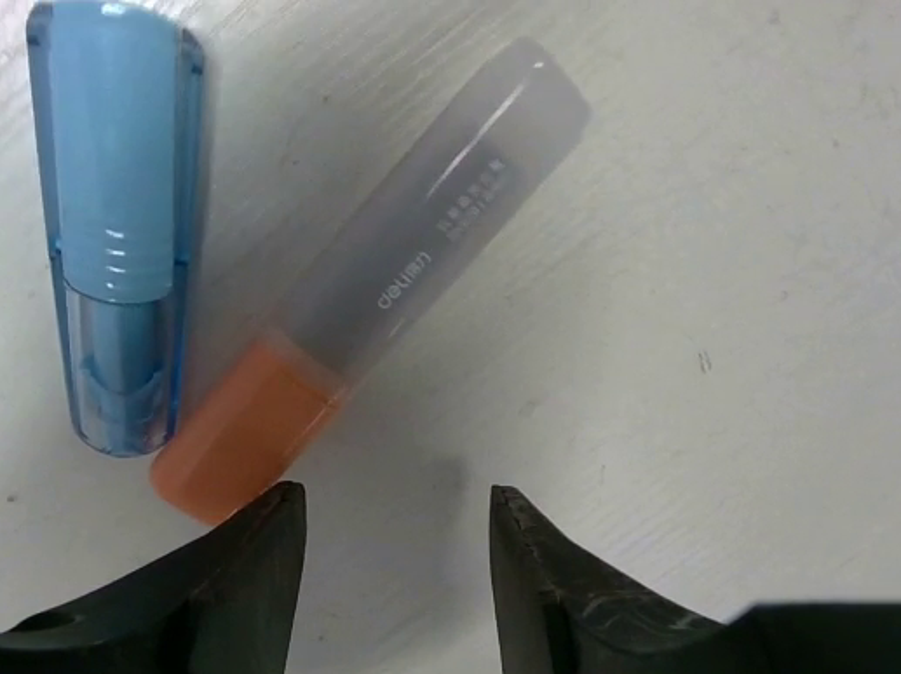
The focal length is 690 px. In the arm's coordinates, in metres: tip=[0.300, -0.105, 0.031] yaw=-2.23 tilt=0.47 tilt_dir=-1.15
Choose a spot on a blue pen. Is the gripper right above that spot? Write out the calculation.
Blue pen: pixel (115, 74)
Going straight down, the gripper lands at: (375, 449)
Offset right in the picture ≈ -0.044 m
Offset up in the picture ≈ 0.084 m
Picture right, in the arm's axes = (cos(yaw), sin(yaw)) = (cos(-2.23), sin(-2.23)) = (-0.612, -0.790)
Picture up, in the arm's axes = (-sin(yaw), cos(yaw)) = (0.790, -0.612)
Move = offset right × picture right + offset up × picture up = -0.044 × (-0.612, -0.790) + 0.084 × (0.790, -0.612) = (0.093, -0.017) m
Goal = tip + move = (0.300, -0.105) + (0.093, -0.017) = (0.393, -0.122) m
Length of the move = √(0.093² + (-0.017)²) = 0.095 m
Lined up (within 0.02 m)? 0.095 ≥ 0.02, so no
